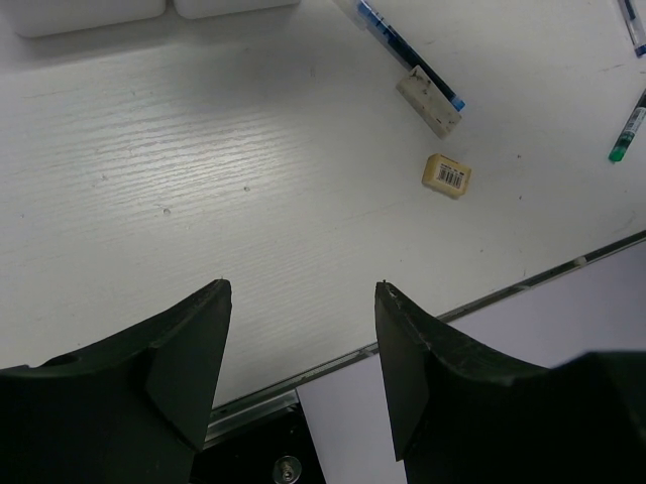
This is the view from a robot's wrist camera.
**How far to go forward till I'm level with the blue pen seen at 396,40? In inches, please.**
9.0

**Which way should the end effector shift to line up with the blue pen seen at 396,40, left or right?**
right

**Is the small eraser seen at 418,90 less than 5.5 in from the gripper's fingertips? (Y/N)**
N

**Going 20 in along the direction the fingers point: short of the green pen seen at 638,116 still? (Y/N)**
N

